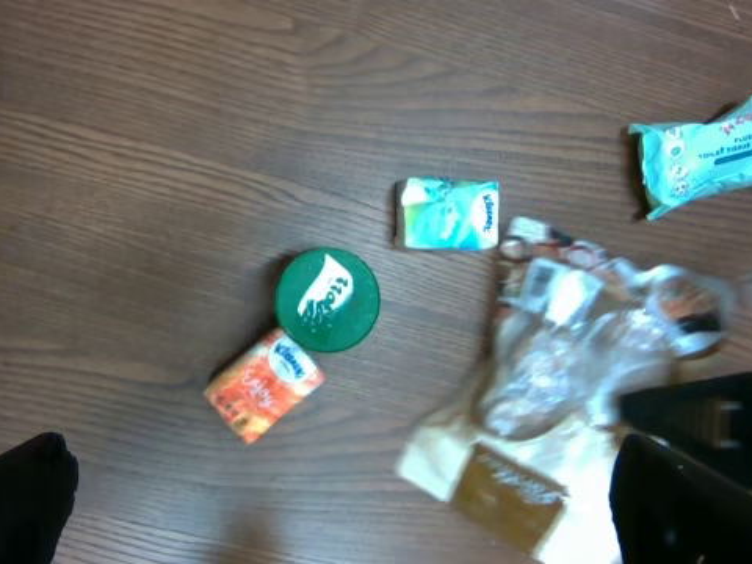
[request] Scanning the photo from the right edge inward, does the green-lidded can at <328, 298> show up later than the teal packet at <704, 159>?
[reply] Yes.
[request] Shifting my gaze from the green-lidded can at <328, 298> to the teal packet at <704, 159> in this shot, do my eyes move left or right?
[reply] Right.
